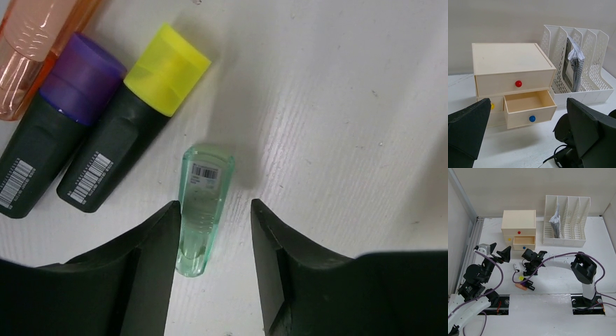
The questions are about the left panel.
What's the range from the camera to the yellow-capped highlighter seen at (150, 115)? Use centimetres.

12.7 cm or so.

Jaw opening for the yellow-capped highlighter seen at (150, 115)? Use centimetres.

The yellow-capped highlighter seen at (150, 115): about 2.5 cm.

